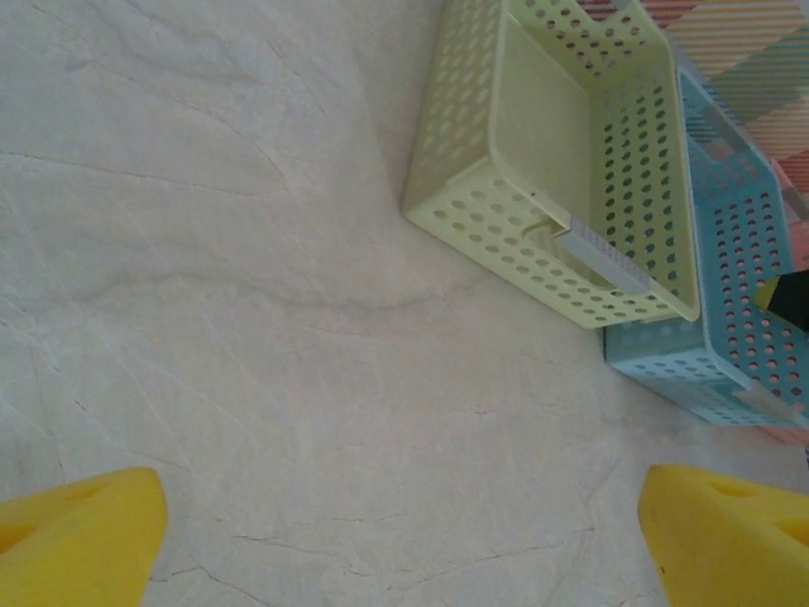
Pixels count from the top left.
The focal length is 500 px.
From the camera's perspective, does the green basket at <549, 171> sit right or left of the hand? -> Right.
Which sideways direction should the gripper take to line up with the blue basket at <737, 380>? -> Right.
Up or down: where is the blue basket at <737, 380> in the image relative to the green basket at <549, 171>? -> Down.
